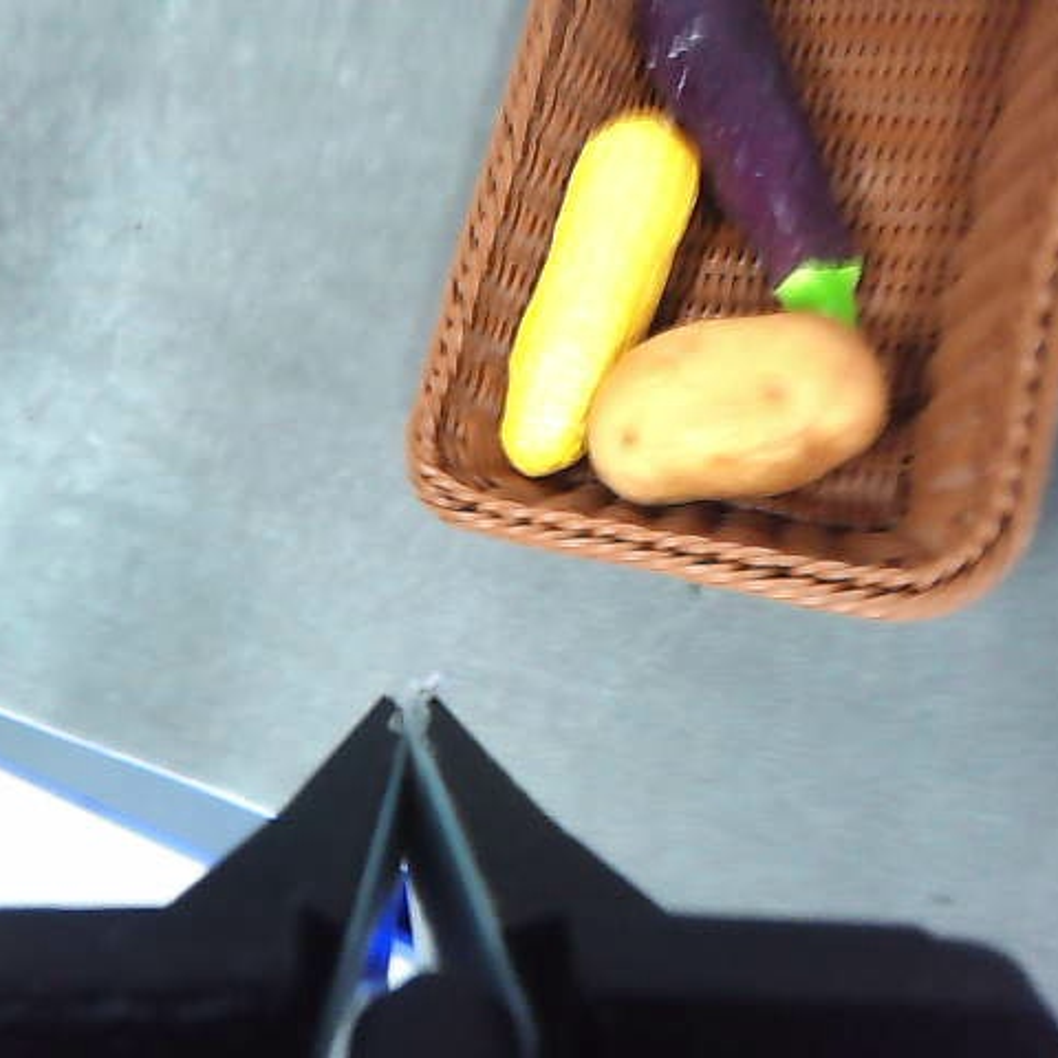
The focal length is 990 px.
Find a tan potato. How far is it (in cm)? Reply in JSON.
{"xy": [735, 406], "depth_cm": 30.6}
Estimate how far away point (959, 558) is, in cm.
26.9
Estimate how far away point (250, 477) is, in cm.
45.2
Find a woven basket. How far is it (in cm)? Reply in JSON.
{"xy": [988, 508], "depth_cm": 26.9}
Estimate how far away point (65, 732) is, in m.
0.458
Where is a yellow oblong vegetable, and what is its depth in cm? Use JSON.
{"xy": [600, 289], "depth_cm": 34.8}
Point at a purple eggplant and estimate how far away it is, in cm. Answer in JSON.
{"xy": [746, 133], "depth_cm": 34.5}
